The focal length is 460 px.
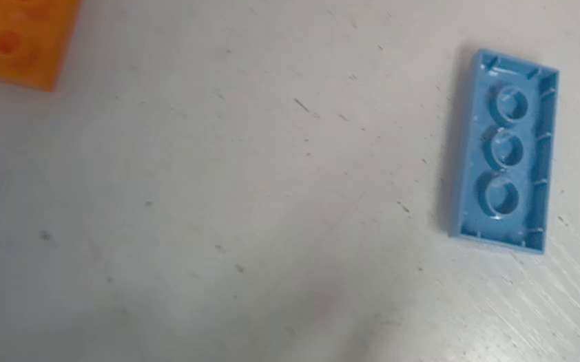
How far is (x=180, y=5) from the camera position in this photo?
0.164 meters

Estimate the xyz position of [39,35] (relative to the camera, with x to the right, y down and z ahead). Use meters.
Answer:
(-0.073, -0.042, 0.153)

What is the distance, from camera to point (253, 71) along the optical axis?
6.36 inches

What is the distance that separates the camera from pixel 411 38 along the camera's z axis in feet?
0.538

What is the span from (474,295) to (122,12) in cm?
14.8

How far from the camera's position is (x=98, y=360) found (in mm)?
150

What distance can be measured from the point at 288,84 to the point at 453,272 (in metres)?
0.082

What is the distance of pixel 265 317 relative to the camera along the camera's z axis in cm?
15.2

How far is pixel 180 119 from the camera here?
0.159m

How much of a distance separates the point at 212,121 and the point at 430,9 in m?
0.089

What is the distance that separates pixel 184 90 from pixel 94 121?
0.094 ft

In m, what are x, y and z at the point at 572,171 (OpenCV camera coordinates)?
(0.106, -0.003, 0.158)

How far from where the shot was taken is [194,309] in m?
0.152

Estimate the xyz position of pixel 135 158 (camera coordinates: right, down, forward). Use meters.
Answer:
(-0.047, -0.007, 0.158)

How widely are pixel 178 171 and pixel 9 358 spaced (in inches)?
2.55

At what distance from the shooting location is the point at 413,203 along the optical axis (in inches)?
6.15

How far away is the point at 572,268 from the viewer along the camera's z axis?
0.154 metres

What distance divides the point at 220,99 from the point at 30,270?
2.81 inches
